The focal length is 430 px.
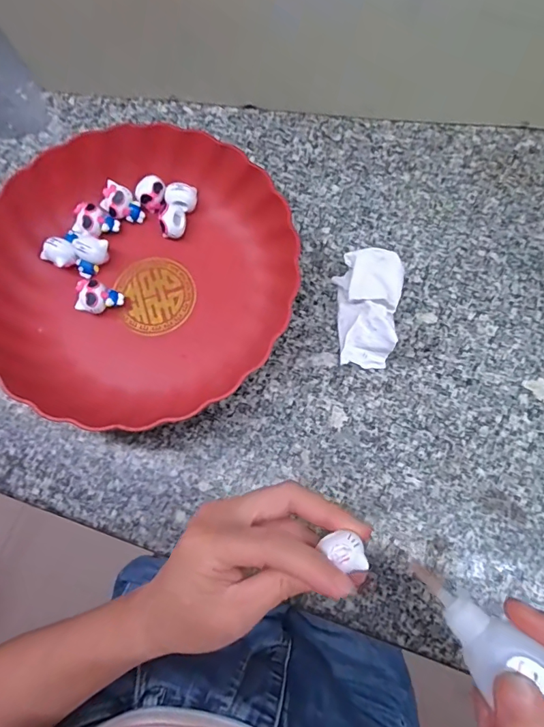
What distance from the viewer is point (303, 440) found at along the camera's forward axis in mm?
329

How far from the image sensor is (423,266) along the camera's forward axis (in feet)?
1.22

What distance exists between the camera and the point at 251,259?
377 mm

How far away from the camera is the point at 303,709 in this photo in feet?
1.02

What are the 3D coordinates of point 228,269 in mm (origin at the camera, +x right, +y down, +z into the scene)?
(-36, -78, 381)

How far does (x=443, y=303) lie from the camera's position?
359 millimetres

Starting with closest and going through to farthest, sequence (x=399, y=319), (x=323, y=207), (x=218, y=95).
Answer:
(x=399, y=319)
(x=323, y=207)
(x=218, y=95)

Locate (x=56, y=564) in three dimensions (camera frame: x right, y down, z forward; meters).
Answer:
(-0.556, 0.523, 1.086)

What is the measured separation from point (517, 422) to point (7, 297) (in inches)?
16.30

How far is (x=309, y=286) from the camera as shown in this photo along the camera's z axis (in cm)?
37.3

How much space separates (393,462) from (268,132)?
0.32m

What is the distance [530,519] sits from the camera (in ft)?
0.97

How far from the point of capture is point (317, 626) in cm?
40.6

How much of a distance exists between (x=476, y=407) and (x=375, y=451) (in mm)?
89

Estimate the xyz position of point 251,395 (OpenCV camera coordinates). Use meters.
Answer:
(-0.016, 0.028, 0.344)

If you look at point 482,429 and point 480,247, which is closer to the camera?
point 482,429

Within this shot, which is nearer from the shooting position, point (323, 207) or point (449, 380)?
point (449, 380)

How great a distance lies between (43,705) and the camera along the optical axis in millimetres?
245

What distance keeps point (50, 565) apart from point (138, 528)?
980 mm

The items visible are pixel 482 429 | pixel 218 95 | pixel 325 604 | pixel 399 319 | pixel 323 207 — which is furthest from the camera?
pixel 218 95

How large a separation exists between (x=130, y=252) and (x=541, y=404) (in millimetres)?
368

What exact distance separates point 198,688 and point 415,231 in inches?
16.28

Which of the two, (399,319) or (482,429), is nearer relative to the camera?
(482,429)
